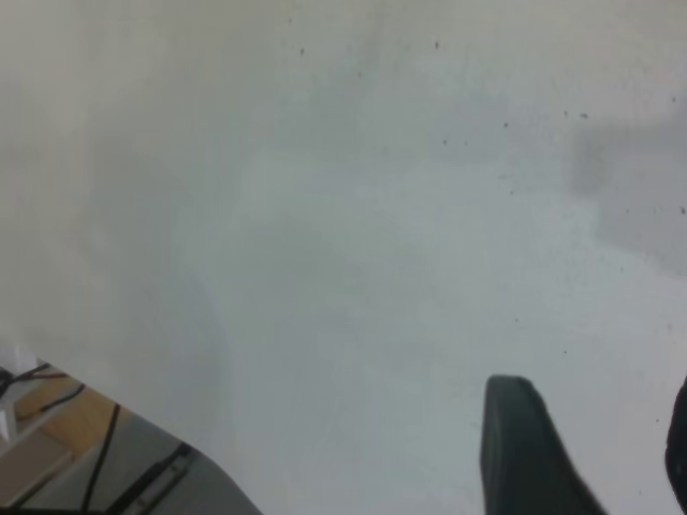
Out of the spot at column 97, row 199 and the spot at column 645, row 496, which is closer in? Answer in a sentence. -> Between the spot at column 97, row 199 and the spot at column 645, row 496, the one closer to the camera is the spot at column 645, row 496.
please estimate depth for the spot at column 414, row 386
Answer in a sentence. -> The camera is separated from the spot at column 414, row 386 by 10.0in.
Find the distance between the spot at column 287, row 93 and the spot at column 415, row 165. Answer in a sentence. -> The real-world distance between the spot at column 287, row 93 and the spot at column 415, row 165 is approximately 2.0in.
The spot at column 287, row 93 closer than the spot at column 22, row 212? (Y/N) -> Y
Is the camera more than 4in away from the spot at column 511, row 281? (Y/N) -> Y
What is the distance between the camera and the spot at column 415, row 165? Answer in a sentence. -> The camera's distance to the spot at column 415, row 165 comes out to 8.3in.
